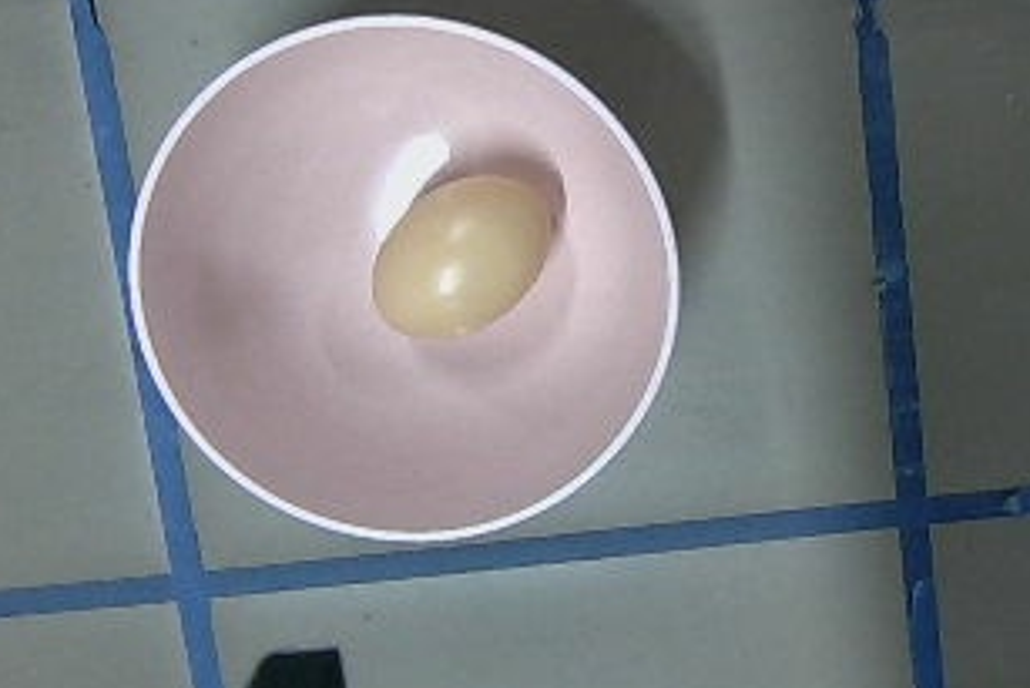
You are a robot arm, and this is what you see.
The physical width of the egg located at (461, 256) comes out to 4.9 cm.
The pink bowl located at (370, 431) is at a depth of 47.4 cm.
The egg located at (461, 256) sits 45.0 cm from the camera.
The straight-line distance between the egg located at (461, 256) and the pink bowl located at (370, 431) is 6.8 cm.
